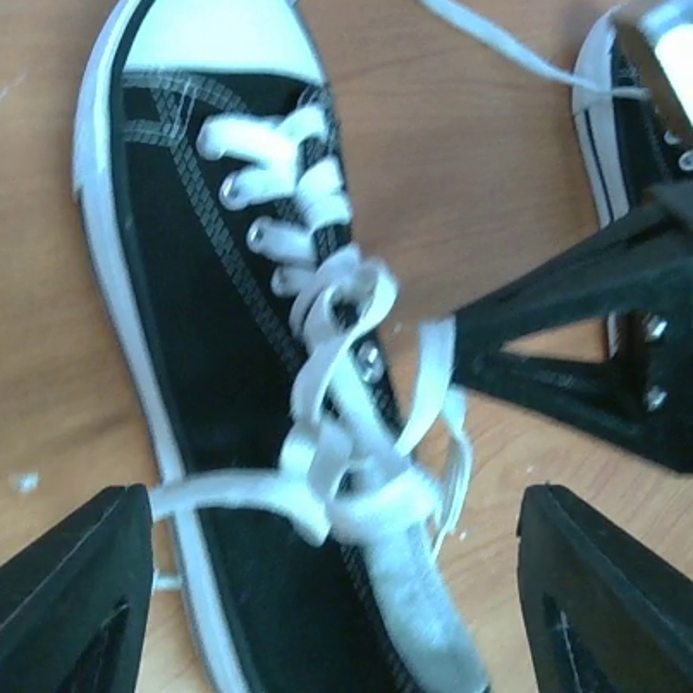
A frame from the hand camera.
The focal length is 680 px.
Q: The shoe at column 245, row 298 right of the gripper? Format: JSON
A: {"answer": false}
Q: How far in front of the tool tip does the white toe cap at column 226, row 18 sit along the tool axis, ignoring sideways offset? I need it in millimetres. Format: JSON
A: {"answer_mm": 162}
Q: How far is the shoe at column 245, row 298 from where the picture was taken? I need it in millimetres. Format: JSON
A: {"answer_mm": 206}
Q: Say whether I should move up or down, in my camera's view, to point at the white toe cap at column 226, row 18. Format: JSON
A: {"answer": "up"}
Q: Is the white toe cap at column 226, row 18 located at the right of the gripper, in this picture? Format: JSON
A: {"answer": false}
